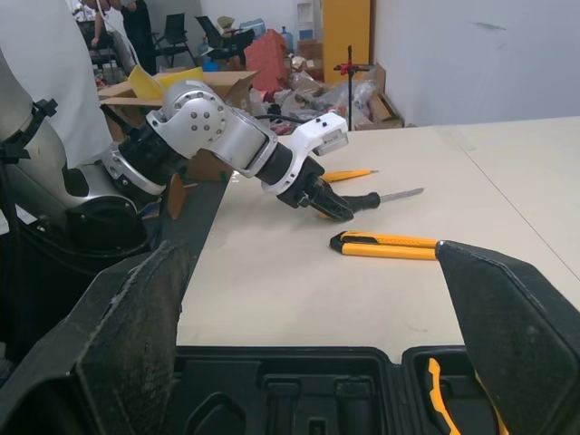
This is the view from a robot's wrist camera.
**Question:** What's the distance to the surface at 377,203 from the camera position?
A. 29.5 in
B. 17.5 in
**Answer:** B

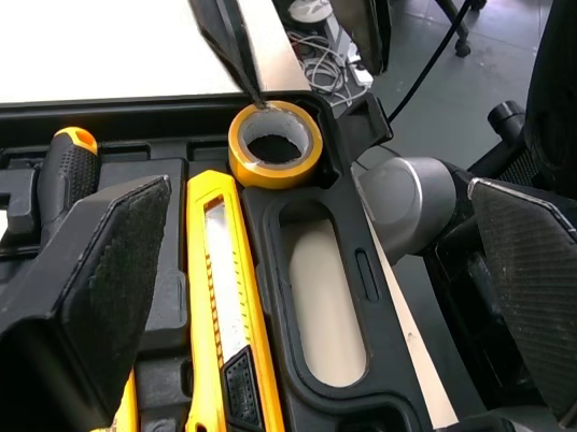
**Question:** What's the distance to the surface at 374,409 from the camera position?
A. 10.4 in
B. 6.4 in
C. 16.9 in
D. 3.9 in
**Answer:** B

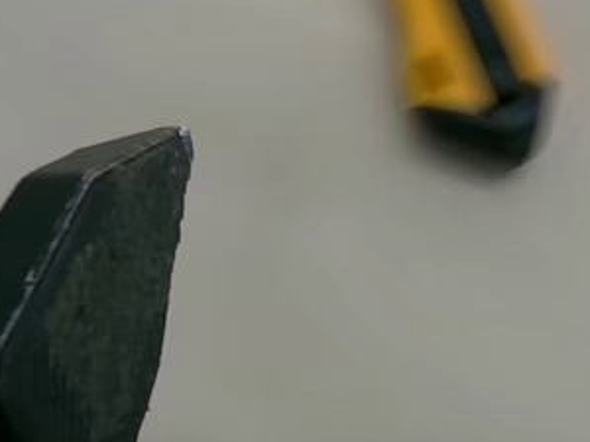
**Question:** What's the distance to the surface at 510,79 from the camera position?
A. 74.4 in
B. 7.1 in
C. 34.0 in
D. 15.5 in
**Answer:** B

